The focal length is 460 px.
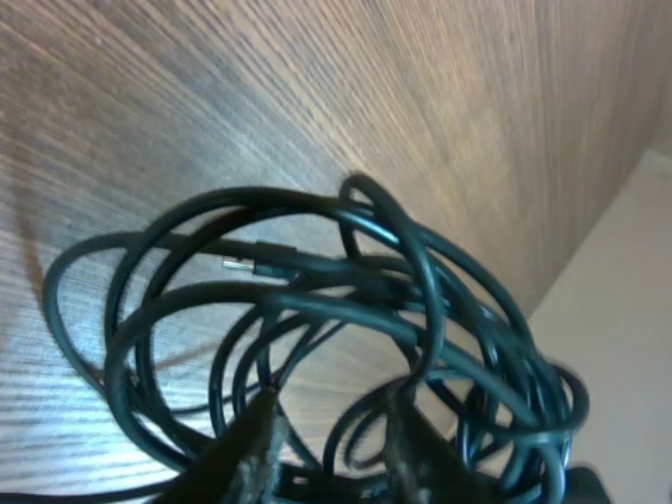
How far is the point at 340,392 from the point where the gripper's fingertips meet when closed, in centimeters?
26.9

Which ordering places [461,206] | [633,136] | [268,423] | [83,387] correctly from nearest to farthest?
[268,423]
[83,387]
[461,206]
[633,136]

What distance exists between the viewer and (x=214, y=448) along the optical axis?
67 millimetres

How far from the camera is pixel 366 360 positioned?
35.4cm

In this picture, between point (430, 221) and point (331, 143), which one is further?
point (430, 221)

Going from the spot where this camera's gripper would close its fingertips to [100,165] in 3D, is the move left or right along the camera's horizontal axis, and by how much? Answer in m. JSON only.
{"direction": "left", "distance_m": 0.070}

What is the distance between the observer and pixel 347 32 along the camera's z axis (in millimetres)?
177

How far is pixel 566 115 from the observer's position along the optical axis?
15.37 inches

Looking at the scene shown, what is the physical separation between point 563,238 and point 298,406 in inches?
18.74

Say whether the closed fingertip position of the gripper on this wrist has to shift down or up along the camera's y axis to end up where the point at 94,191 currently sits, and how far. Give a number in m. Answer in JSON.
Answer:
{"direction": "up", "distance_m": 0.053}

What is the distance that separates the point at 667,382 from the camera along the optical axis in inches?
26.02

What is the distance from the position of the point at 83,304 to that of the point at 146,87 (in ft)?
0.253

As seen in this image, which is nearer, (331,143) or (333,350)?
(331,143)

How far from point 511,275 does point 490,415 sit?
452 mm

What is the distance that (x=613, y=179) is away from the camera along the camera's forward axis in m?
0.667

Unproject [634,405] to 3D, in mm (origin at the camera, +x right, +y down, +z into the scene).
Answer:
(447, 230, 671)

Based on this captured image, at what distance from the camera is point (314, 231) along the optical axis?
22.6 cm

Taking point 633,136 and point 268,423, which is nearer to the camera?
point 268,423

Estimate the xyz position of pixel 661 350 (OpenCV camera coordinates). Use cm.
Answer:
(48.8, 14.8, 67.3)

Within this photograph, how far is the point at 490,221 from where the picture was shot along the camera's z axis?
391 millimetres

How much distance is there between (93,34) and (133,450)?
182mm

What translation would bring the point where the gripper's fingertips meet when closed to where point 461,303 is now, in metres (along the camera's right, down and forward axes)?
(0.029, -0.023, 0.007)

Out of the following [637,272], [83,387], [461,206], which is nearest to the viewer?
[83,387]

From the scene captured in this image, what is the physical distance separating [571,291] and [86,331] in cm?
75.6

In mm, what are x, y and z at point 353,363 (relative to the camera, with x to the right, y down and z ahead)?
(13, 84, 342)

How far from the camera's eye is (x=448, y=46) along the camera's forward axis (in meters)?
0.226

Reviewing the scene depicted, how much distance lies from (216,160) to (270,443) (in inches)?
4.33
